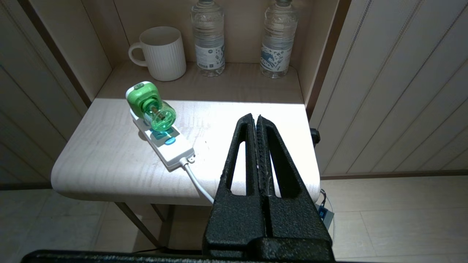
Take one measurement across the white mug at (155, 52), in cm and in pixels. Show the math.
Physical size ≈ 11.4 cm
Endpoints: (151, 27), (160, 80)
Size in the image = √((160 − 151)² + (80 − 27)²) = 54 px
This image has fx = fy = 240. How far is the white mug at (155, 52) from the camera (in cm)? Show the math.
Depth = focal length × physical size ÷ size in the image = 240 × 11.4 ÷ 54 = 50.7 cm
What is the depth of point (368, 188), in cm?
119.7
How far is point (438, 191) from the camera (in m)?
1.18
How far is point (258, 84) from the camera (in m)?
0.54
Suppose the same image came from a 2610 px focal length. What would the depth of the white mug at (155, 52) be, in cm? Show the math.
Depth = focal length × physical size ÷ size in the image = 2610 × 11.4 ÷ 54 = 551.0 cm
